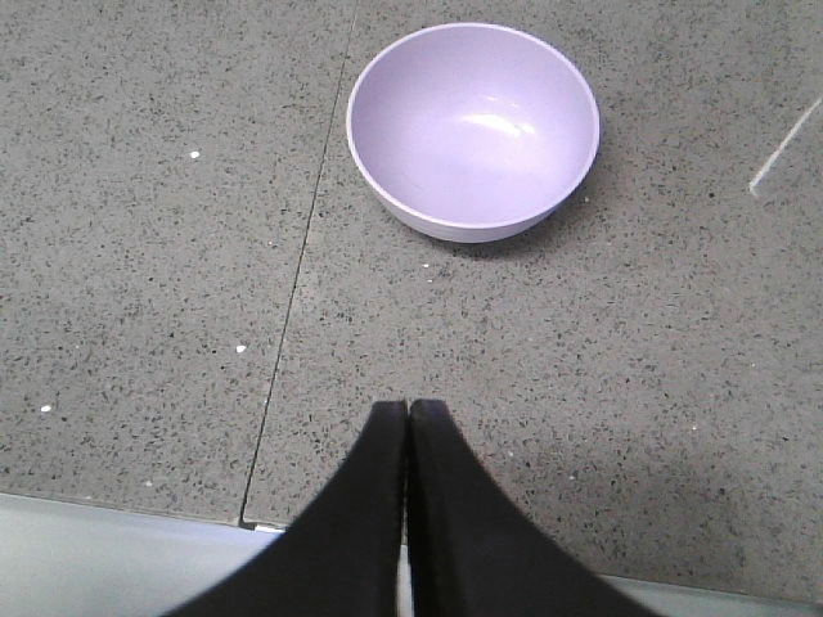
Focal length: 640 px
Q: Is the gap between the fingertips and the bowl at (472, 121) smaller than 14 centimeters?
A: no
